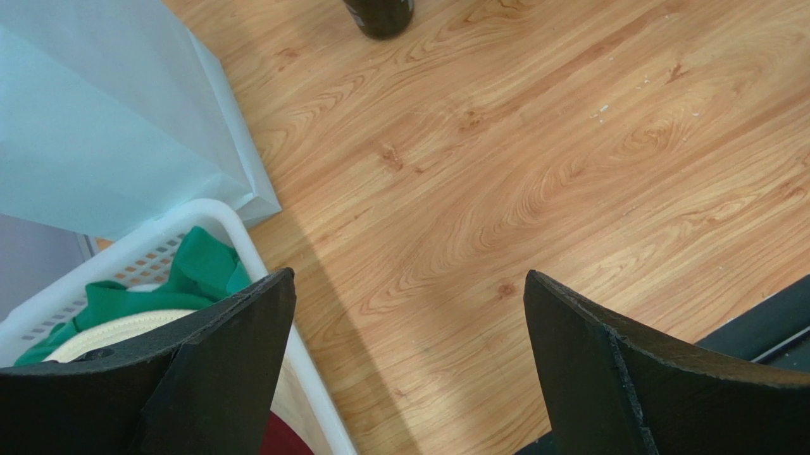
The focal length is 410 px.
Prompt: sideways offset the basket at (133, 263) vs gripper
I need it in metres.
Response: 0.223 to the left

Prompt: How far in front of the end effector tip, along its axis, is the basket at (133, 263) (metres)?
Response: 0.107

